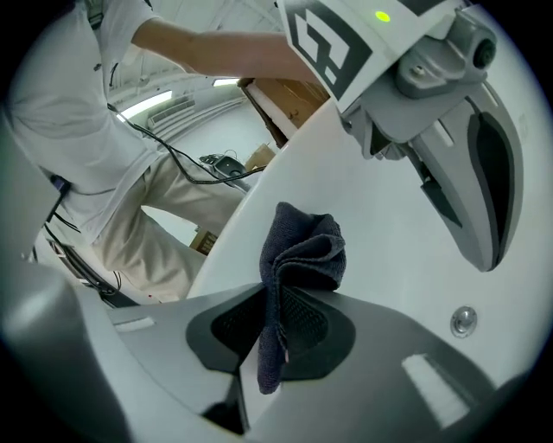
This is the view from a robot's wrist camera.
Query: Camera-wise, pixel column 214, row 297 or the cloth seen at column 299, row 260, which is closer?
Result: pixel column 214, row 297
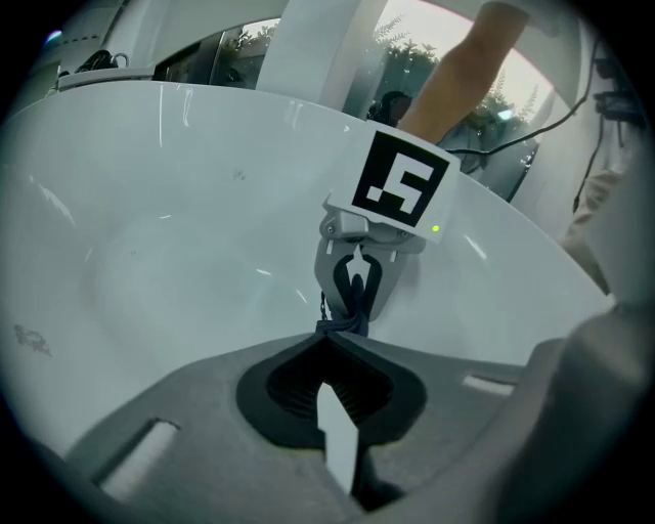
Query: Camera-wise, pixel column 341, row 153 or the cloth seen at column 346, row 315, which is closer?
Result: cloth seen at column 346, row 315
